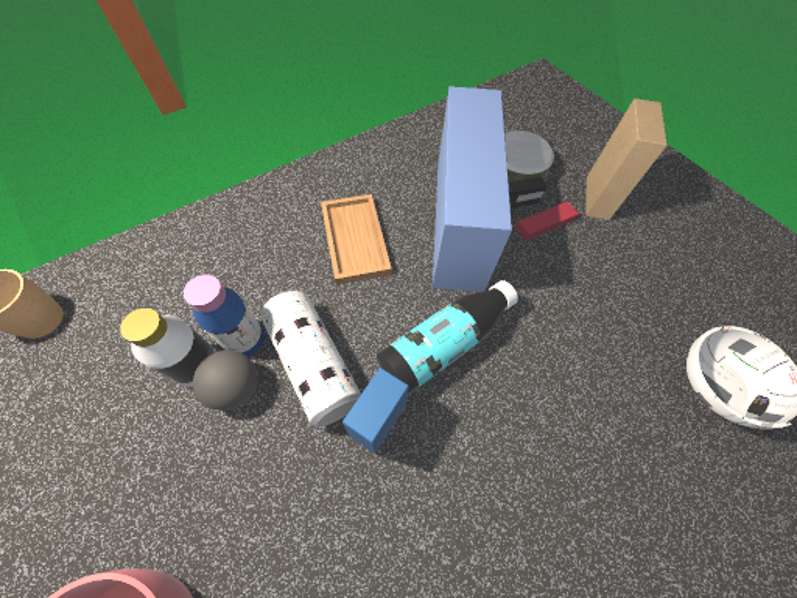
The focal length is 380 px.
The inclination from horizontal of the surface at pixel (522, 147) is 0°.
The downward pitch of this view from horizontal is 61°.
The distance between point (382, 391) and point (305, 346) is 92 mm.
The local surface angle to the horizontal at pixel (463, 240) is 90°.
